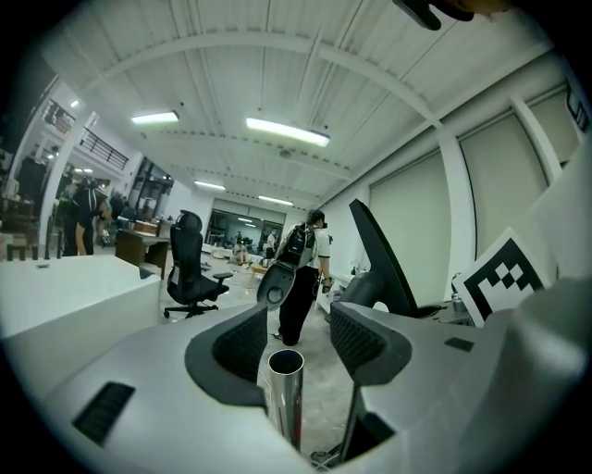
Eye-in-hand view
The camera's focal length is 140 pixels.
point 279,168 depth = 3.35 metres
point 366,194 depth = 2.60 metres
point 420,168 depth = 1.51 metres
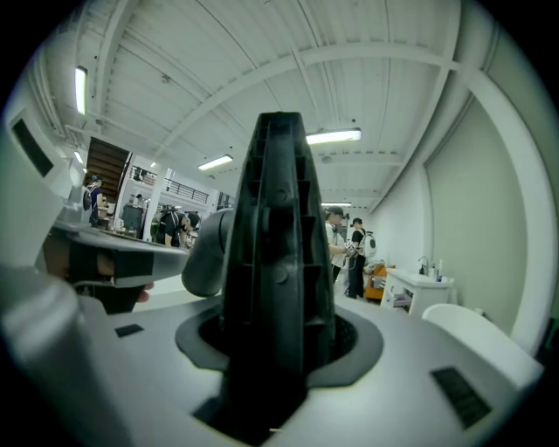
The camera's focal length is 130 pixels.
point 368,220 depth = 4.41 metres
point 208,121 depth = 1.82 metres
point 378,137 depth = 1.68 metres
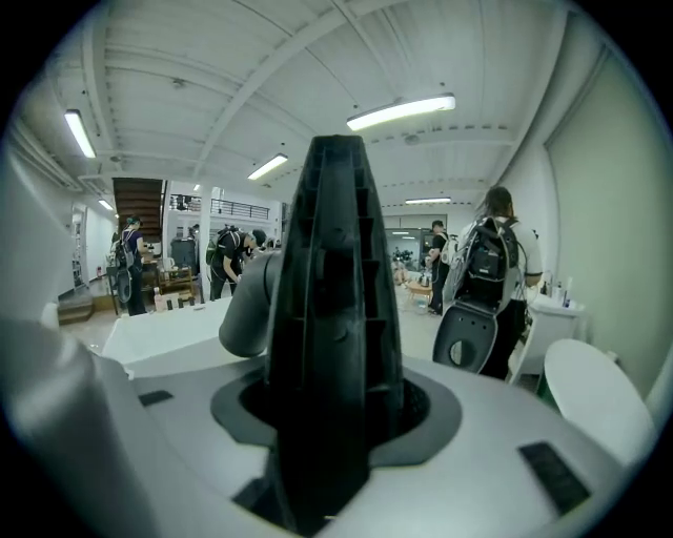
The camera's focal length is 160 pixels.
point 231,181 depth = 3.32 metres
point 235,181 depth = 3.33 metres
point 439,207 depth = 4.32 metres
